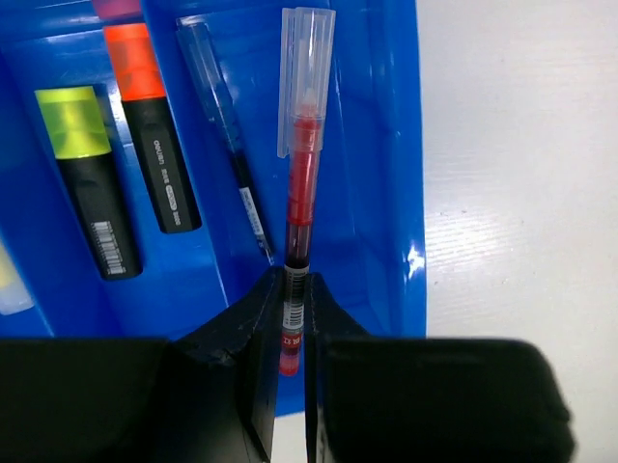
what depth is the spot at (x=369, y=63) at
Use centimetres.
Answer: I'd say 15.6 centimeters.
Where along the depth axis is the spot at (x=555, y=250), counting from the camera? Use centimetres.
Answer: Approximately 28.0 centimeters.
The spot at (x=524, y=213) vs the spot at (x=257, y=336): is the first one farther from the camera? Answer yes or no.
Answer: yes
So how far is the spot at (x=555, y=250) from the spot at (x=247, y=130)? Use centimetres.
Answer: I'd say 23.9 centimeters.
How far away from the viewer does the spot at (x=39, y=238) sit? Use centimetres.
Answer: It's about 18.1 centimeters away.
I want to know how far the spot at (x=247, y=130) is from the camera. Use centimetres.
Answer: Roughly 21.0 centimeters.
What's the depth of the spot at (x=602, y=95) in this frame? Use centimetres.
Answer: 23.8 centimeters or so.
